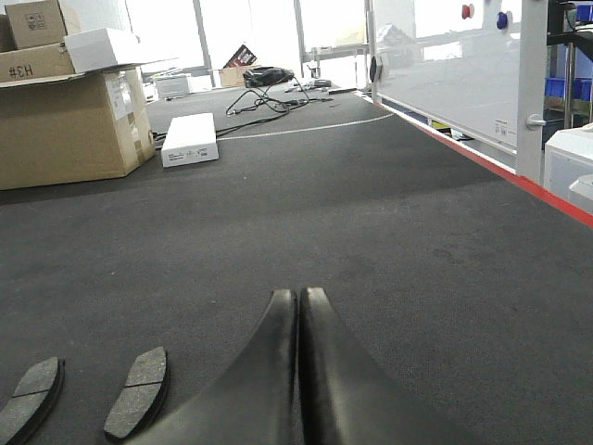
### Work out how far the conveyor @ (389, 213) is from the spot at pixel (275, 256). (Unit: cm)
Roughly 20.3 cm.

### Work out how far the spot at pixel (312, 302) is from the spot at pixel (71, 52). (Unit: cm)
Roughly 109.4 cm.

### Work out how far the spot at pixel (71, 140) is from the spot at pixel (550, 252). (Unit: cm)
Roughly 102.0 cm.

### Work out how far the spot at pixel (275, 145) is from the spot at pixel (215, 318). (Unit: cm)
Roughly 84.1 cm.

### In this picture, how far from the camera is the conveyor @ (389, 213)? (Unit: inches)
Roughly 27.5 in.

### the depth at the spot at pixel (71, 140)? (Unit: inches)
Roughly 43.0 in.

